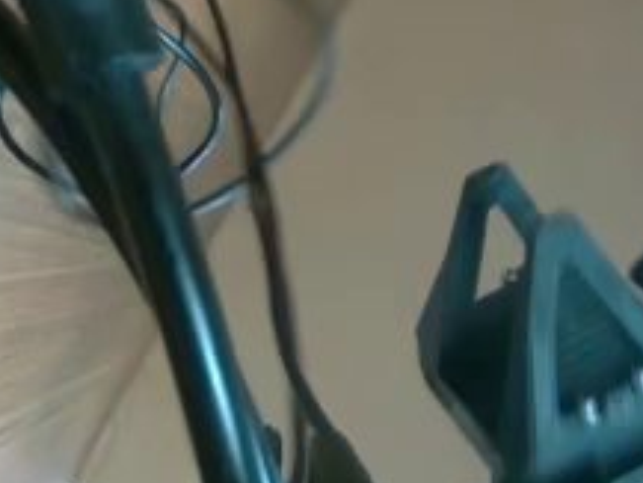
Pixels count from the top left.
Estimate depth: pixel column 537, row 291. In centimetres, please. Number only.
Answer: 29
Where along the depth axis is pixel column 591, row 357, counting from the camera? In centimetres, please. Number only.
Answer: 31
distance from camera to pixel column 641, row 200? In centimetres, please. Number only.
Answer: 92
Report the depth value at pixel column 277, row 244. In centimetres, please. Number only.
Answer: 95
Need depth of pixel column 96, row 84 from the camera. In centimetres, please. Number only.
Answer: 7
